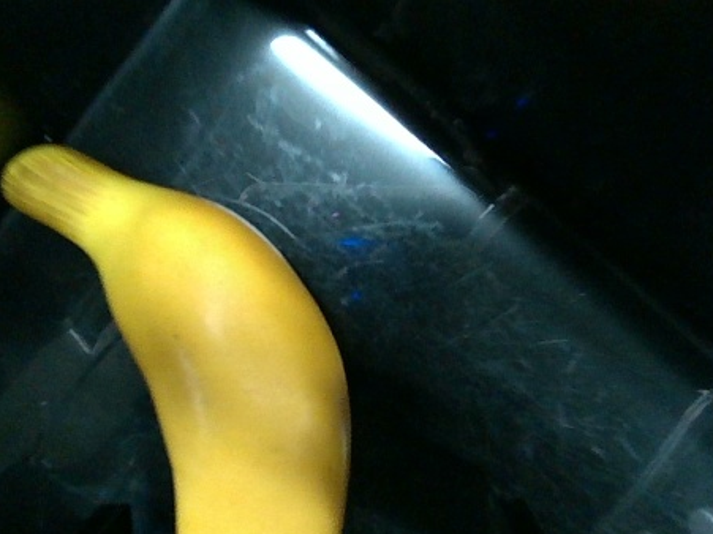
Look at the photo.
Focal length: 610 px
distance from camera to the banana at 239,419: 11.2 cm
distance from camera to pixel 577,378: 14.5 cm
distance from camera to pixel 530,196: 14.2 cm
distance from camera to pixel 365,221: 14.4 cm
distance from camera to pixel 658,463: 14.6 cm
distance from camera to pixel 3,0: 10.7 cm
dist the banana at 239,419 to pixel 267,270: 2.9 cm
pixel 685,184 z distance from camera: 9.4 cm
